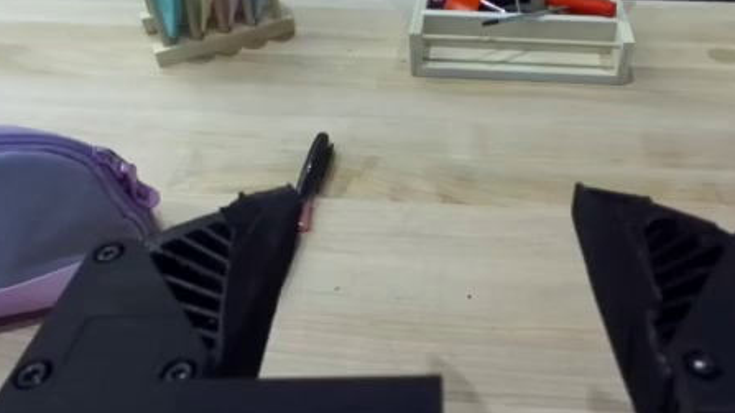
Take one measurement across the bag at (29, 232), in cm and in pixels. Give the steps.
Real size ≈ 10.2 cm
Edge pixels: (29, 129), (29, 313)
Size in pixels = 313 − 129 = 184 px
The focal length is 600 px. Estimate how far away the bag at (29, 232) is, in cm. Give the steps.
Depth = focal length × real size / size in pixels = 600 × 10.2 / 184 = 33.3 cm
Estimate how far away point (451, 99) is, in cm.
49.3
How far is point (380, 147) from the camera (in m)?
0.447
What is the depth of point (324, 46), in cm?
55.8
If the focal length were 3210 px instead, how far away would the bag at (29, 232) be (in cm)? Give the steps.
Depth = focal length × real size / size in pixels = 3210 × 10.2 / 184 = 177.9 cm
